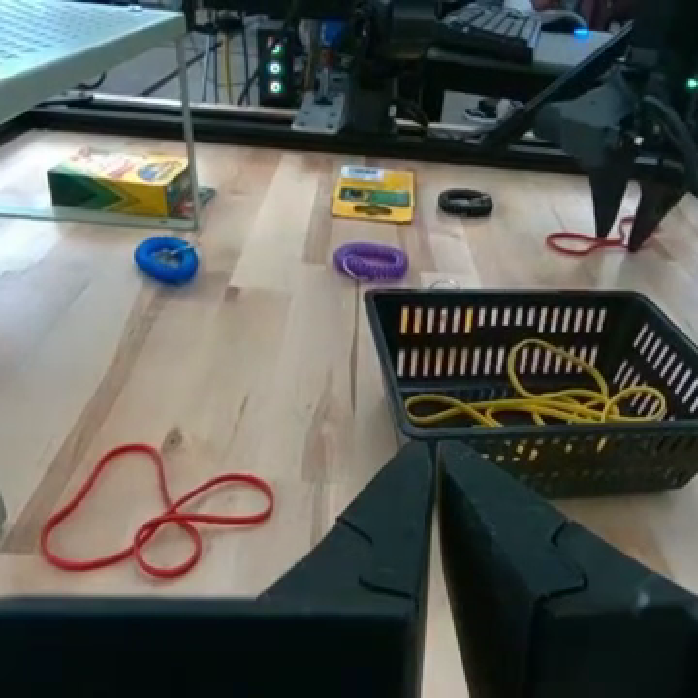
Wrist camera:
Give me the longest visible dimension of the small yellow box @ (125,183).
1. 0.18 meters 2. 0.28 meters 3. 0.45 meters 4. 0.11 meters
4
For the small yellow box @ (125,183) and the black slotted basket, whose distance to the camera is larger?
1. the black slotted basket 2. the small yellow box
2
